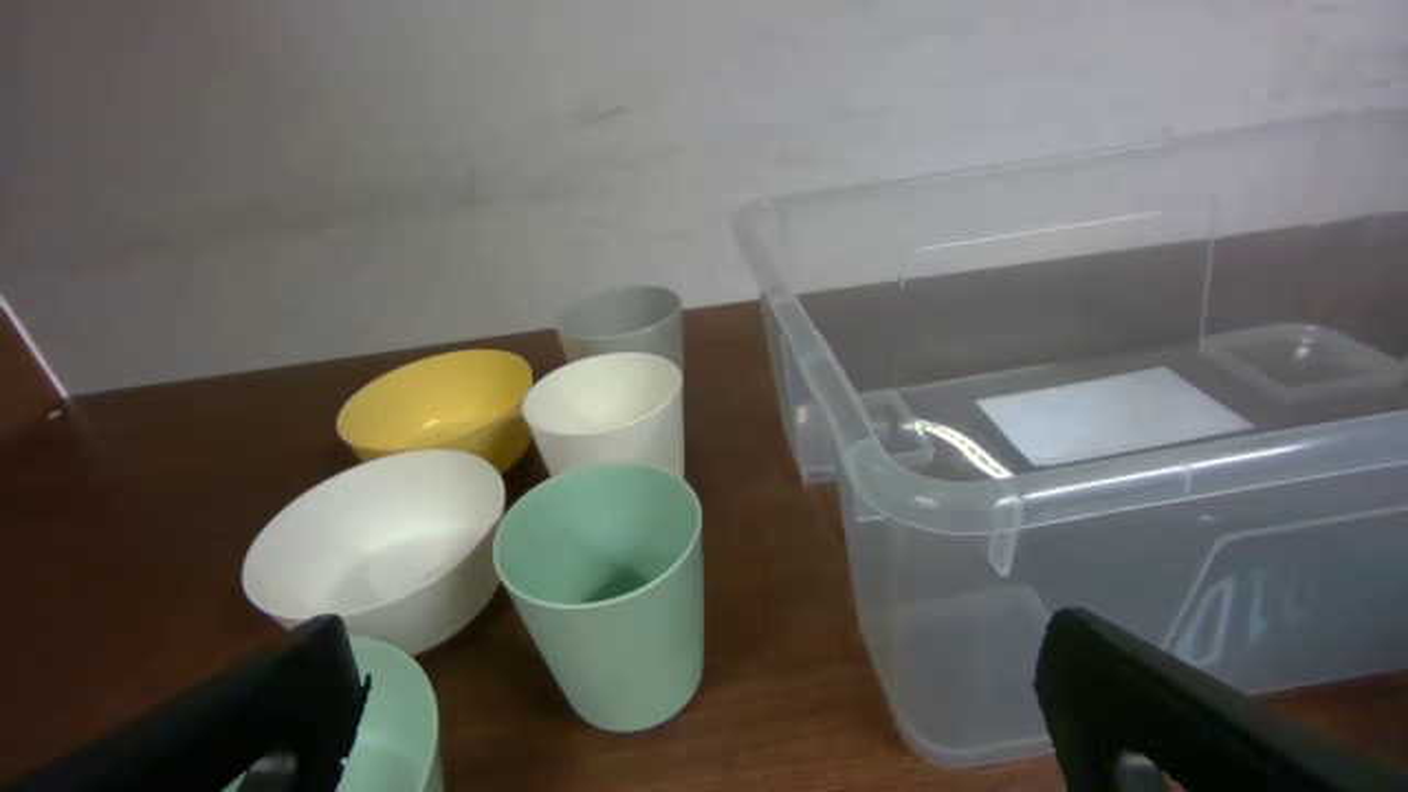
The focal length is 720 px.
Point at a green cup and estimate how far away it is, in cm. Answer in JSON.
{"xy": [599, 557], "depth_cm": 29.7}
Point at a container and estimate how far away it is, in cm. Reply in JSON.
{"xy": [1112, 315], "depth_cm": 44.4}
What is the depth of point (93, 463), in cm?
51.5
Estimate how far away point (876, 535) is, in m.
0.177
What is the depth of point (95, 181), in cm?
54.0
